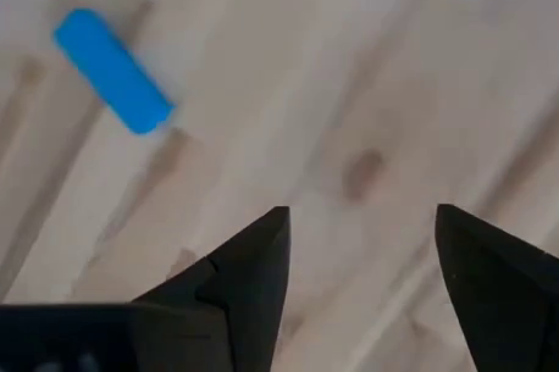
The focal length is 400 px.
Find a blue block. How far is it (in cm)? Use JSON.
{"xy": [95, 50], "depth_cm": 22.3}
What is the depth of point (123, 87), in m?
0.225
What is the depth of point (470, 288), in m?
0.085
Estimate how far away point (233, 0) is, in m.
0.226
